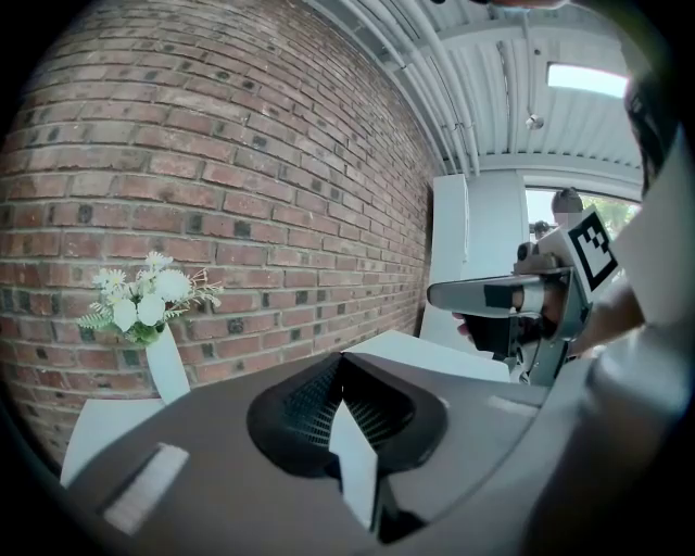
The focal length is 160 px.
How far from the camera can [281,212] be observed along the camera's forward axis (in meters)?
0.407

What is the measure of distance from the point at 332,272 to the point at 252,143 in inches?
17.86

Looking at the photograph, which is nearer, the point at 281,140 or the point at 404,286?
the point at 281,140

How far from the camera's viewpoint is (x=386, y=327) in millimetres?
931

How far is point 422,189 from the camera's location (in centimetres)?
119.8

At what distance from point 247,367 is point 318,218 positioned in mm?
486

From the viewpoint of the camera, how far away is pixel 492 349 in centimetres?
14.0

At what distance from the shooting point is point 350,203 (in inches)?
23.42

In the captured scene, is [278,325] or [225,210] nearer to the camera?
[225,210]

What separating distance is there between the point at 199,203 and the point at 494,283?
19.16 inches

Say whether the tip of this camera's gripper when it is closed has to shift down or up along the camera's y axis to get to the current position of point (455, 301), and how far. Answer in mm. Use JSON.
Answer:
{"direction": "up", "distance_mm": 29}

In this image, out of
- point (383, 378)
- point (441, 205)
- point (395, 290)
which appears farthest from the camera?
point (441, 205)

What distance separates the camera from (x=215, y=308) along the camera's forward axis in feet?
1.029

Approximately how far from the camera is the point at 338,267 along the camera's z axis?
58.7 cm

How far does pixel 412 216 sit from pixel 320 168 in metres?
0.795

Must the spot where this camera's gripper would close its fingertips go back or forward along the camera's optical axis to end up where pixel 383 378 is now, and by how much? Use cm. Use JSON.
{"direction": "back", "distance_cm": 4.0}

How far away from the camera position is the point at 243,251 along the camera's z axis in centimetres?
35.1

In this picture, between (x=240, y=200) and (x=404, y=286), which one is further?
(x=404, y=286)

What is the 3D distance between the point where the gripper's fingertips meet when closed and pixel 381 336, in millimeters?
781

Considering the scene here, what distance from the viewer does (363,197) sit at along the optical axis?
2.123 ft

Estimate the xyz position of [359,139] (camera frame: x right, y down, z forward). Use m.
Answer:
(0.061, -0.596, 0.591)

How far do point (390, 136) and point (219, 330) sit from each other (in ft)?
3.904

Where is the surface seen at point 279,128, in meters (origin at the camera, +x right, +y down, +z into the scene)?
(-0.188, -0.418, 0.352)

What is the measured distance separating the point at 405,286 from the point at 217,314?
1035 millimetres

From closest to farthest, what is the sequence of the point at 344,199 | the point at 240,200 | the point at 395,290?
the point at 240,200 < the point at 344,199 < the point at 395,290

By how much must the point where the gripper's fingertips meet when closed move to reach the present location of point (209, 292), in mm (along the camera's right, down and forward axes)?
(-313, -16, 192)

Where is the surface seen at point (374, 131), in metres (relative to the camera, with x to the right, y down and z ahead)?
(0.141, -0.722, 0.657)
